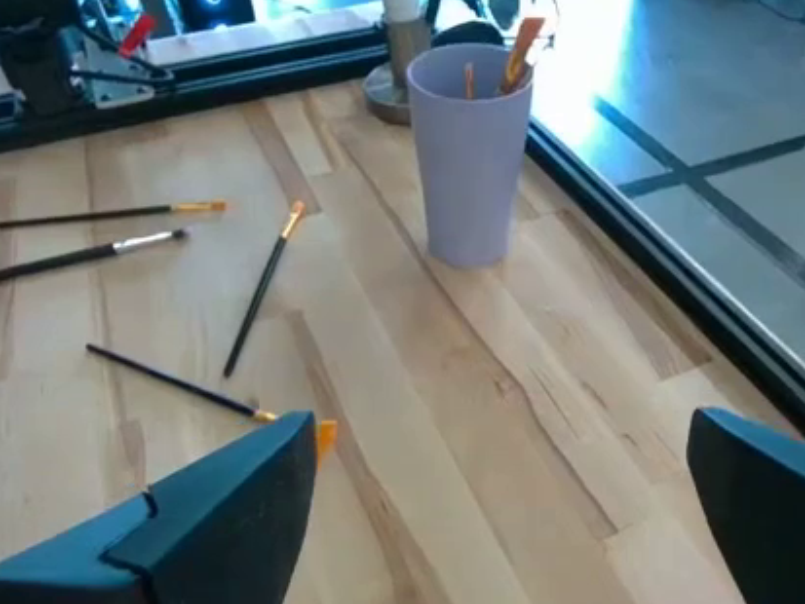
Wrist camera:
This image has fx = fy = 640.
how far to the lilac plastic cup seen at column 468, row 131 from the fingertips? Approx. 29.0cm.
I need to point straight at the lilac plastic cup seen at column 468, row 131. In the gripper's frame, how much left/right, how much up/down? Left 0.5cm / up 3.6cm.
